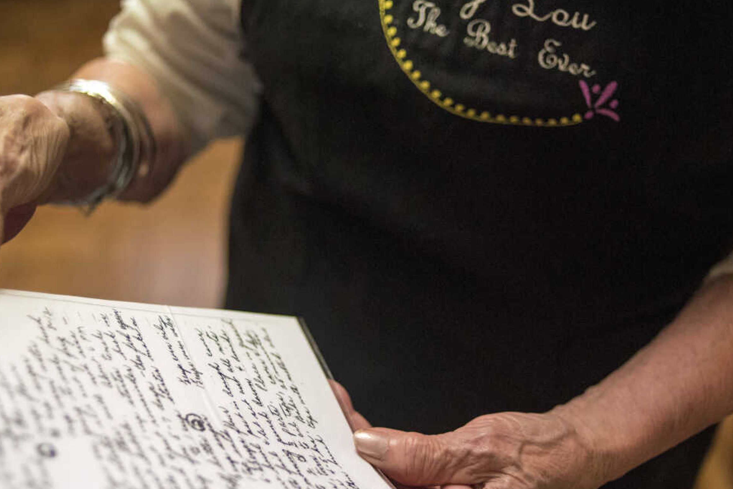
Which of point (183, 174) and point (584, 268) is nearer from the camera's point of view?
point (584, 268)

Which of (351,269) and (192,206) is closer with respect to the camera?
(351,269)

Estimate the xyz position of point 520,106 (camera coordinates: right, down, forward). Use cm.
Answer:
(9, -8, 53)

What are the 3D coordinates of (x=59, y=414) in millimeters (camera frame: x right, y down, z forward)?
(-134, 74, 386)

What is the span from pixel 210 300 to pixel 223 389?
1.22 meters

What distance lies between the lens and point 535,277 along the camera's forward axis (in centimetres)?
58

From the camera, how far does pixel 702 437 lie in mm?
683

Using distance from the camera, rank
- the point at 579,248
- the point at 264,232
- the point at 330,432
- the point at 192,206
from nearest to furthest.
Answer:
1. the point at 330,432
2. the point at 579,248
3. the point at 264,232
4. the point at 192,206

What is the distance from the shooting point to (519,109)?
0.53 metres

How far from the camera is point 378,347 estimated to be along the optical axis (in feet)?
2.10

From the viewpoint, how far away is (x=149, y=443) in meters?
0.40

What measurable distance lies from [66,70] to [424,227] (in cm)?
198

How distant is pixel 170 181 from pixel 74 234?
1.16 m

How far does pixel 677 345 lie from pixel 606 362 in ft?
0.21

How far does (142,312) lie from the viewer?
0.49 metres

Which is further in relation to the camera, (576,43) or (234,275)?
(234,275)

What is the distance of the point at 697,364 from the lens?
558 millimetres

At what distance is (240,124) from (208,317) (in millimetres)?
277

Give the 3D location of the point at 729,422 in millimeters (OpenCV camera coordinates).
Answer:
(565, 278, 1376)

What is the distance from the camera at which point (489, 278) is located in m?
0.59

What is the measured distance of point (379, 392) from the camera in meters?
0.65

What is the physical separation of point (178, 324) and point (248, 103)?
0.29m

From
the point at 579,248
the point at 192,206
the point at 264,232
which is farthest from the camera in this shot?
the point at 192,206
